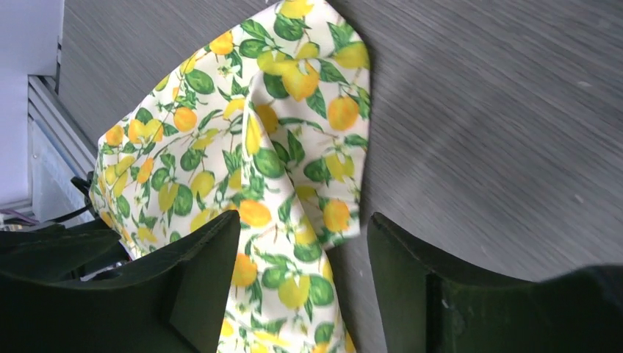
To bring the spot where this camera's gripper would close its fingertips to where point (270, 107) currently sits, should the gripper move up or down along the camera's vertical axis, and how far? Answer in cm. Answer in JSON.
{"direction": "up", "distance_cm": 6.2}

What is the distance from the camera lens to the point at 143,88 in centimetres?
33.5

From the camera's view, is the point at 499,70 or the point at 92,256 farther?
the point at 92,256

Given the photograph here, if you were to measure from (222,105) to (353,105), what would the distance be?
0.363ft

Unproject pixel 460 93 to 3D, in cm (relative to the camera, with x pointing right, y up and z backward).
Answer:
(8.3, 4.8, -17.2)

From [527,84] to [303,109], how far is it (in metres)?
0.118

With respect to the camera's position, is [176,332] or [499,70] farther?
[499,70]

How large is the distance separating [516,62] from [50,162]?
2.120 feet

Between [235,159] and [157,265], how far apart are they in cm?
15.2

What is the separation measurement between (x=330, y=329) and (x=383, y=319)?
112mm

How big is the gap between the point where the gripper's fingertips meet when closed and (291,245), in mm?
65

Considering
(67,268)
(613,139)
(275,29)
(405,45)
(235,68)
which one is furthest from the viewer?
(67,268)

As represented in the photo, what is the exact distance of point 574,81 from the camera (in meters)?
0.145

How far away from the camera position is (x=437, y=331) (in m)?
0.071

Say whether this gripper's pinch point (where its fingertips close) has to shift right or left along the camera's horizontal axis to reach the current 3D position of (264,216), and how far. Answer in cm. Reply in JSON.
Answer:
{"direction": "left", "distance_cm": 2.5}

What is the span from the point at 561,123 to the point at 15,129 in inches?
28.92

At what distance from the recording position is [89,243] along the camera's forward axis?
0.343 meters

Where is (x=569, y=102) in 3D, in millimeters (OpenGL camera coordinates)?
(123, 37, -148)

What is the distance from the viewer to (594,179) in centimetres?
14.9

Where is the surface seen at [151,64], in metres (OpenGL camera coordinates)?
(-0.157, 0.117, -0.318)

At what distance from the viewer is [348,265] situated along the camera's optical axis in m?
0.239

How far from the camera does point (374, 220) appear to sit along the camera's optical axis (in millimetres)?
136

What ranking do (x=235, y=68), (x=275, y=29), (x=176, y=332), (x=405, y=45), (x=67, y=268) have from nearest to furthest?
(x=176, y=332) → (x=405, y=45) → (x=275, y=29) → (x=235, y=68) → (x=67, y=268)

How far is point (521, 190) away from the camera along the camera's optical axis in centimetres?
16.6

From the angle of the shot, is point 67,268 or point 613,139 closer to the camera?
point 613,139

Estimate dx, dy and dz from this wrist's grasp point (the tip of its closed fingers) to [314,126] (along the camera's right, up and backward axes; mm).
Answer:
(8, 52, -51)

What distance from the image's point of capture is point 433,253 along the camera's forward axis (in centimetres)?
9.3
